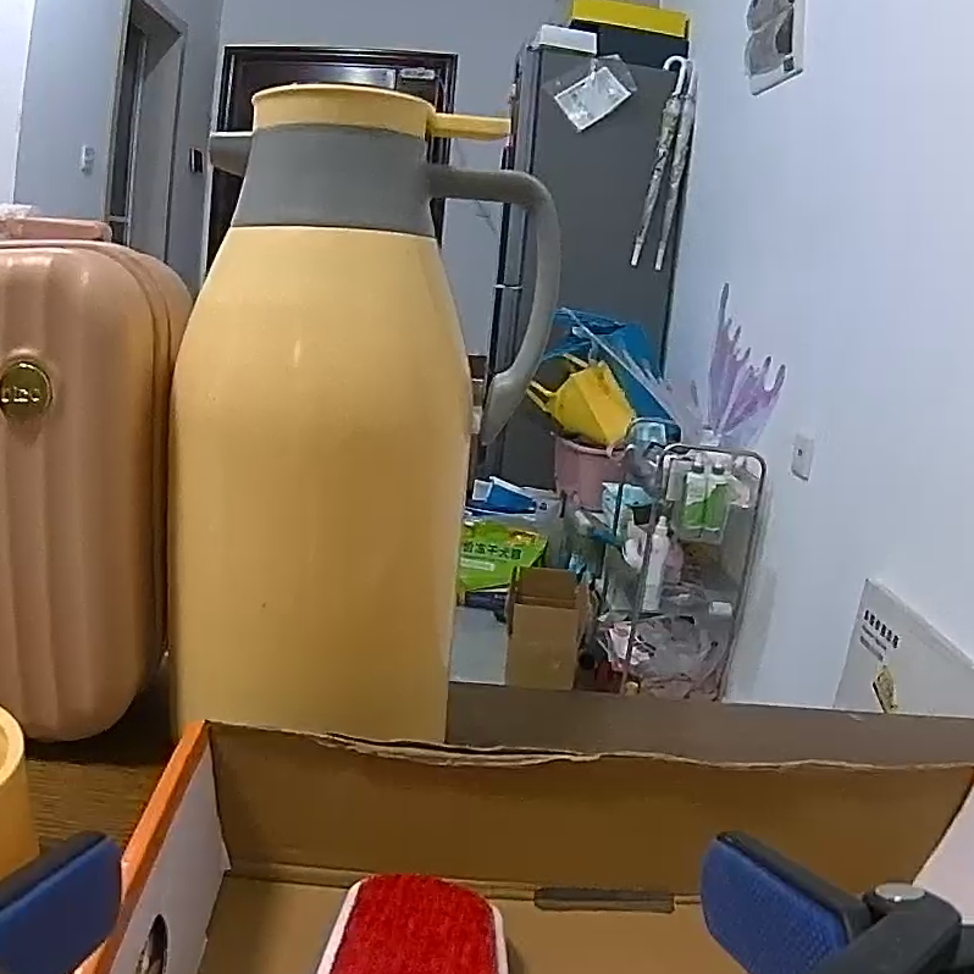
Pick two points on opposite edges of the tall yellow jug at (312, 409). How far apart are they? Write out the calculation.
Actual size ≈ 14.6 cm
Edges: (172, 388), (491, 438)
Size in the image = √((491 − 172)² + (438 − 388)²) = 323 px
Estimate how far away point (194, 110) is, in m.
3.821
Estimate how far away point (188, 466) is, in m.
0.379
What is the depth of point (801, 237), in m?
1.737
